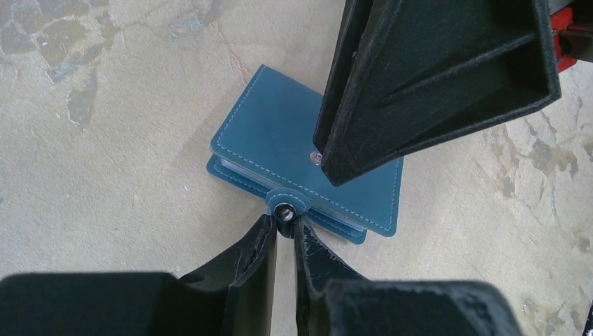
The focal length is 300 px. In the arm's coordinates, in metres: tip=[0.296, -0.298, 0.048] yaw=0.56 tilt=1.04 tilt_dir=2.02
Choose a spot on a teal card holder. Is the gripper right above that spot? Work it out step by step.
Teal card holder: pixel (280, 134)
Spot straight below the gripper: (276, 223)
Error right in the image ≈ -0.003 m
Error up in the image ≈ 0.046 m
Image right, in the arm's axes = (cos(yaw), sin(yaw)) = (cos(0.56), sin(0.56)) = (0.847, 0.531)
Image up, in the arm's axes = (-sin(yaw), cos(yaw)) = (-0.531, 0.847)
Move = error right * image right + error up * image up = -0.003 * (0.847, 0.531) + 0.046 * (-0.531, 0.847) = (-0.027, 0.037) m
New position = tip + move = (0.296, -0.298) + (-0.027, 0.037) = (0.269, -0.261) m
Length of the move = sqrt((-0.027)^2 + 0.037^2) = 0.046 m
Lined up (within 0.02 m)? 0.046 >= 0.02, so no
